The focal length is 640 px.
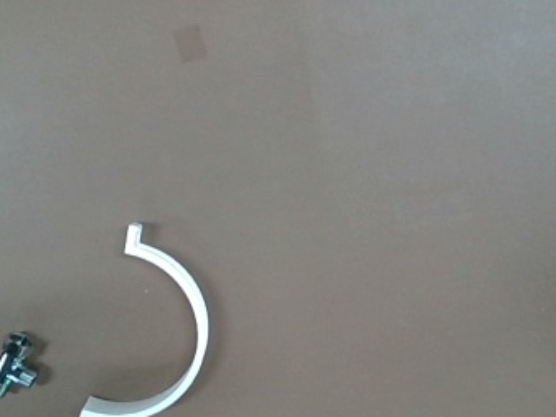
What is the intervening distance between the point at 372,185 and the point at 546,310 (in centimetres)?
19.8

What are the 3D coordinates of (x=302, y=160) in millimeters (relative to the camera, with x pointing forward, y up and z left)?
(571, 43, -22)

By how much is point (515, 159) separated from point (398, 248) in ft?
0.431

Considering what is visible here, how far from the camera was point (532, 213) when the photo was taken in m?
0.577

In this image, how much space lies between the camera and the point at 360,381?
59.1 cm

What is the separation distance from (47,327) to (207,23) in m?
0.311

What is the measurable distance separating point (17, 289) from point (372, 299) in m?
0.323

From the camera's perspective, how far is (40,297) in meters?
0.581

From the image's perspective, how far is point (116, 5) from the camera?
0.557 metres

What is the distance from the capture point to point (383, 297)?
0.584 meters

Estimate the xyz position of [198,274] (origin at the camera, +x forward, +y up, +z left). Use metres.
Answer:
(0.580, -0.060, 0.072)

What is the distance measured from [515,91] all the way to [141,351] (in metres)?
0.411

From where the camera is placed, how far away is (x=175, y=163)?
57.1 centimetres

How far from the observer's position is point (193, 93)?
0.565m

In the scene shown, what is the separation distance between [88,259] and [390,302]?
10.89 inches

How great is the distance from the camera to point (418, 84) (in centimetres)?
56.6

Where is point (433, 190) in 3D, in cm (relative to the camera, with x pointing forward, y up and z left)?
(57.5, 1.6, -13.9)

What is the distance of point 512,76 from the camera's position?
1.856ft
